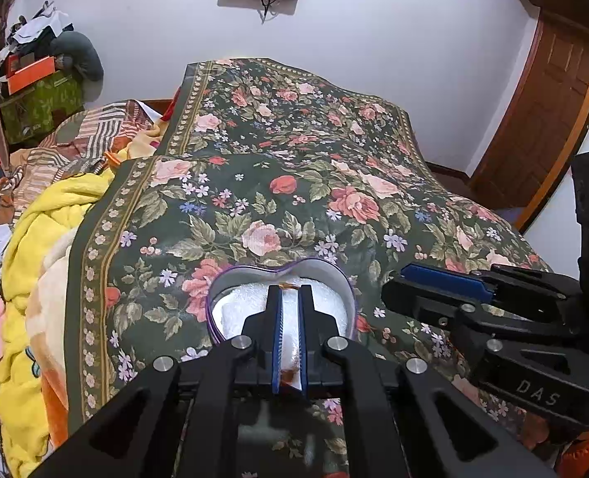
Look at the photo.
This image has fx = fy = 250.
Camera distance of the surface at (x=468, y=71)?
1.230 metres.

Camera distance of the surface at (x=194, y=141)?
0.419 metres.

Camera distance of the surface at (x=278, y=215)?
0.241 metres.

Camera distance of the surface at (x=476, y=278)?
0.118 metres.

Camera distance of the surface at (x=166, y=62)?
1.032 metres.

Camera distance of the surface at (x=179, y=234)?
0.205 metres.

